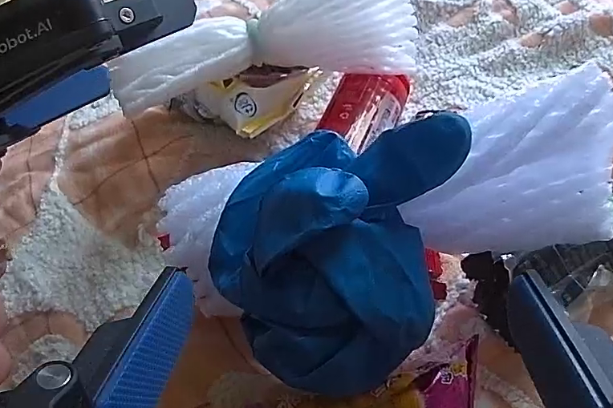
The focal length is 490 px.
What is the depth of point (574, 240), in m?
0.15
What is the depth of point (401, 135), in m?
0.13
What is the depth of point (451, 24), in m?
0.30
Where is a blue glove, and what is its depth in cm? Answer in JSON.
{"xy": [320, 262], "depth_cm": 11.7}
